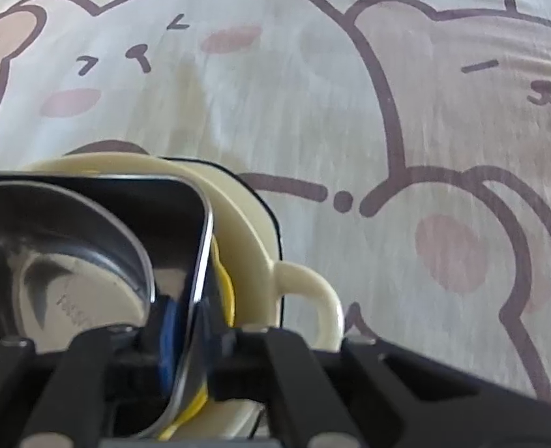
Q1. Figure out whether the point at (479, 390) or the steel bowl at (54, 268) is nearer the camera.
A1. The point at (479, 390)

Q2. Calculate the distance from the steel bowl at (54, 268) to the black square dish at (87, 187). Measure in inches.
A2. 1.6 inches

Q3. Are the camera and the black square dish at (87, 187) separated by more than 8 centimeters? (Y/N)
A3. Y

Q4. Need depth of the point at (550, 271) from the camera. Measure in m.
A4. 0.259 meters

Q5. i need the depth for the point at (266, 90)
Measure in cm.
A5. 34.1 centimeters

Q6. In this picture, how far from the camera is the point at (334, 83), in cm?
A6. 34.1 centimeters

